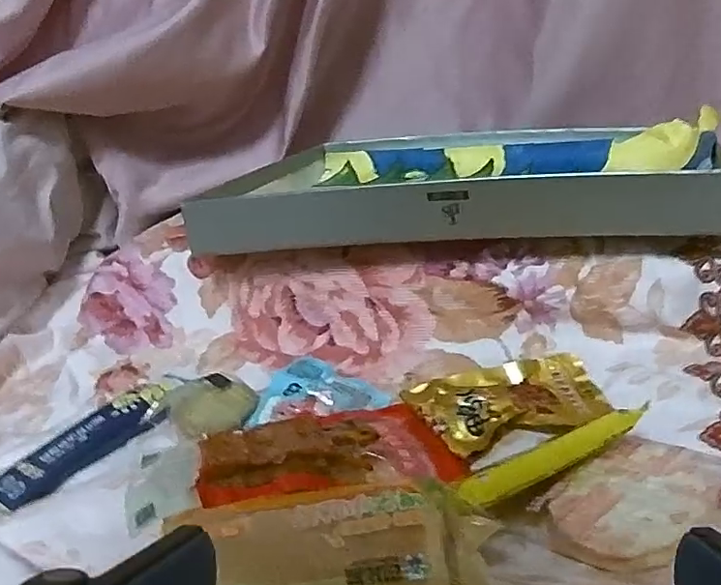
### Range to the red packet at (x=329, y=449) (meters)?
Its depth is about 0.322 metres.

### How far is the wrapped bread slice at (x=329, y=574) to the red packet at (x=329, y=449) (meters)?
About 0.102 metres.

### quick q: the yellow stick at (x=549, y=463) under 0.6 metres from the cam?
Yes

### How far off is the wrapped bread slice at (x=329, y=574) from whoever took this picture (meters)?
The camera is 0.223 metres from the wrapped bread slice at (x=329, y=574).

